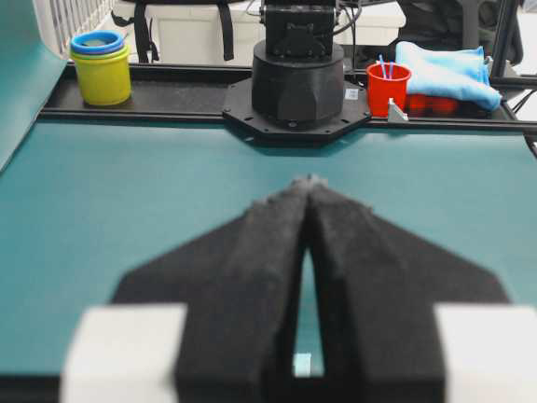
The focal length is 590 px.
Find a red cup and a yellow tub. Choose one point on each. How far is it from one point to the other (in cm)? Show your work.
Red cup: pixel (388, 88), depth ≈ 85.1 cm
Yellow tub: pixel (101, 72), depth ≈ 87.0 cm
Gap across the image ≈ 41.9 cm
Depth gap = 87.0 − 85.1 = 1.9 cm
Distance = √(gap across the image² + depth gap²) = √(41.9² + 1.9²) = 41.9 cm
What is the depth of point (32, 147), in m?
0.78
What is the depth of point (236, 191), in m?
0.69
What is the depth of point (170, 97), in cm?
94.0
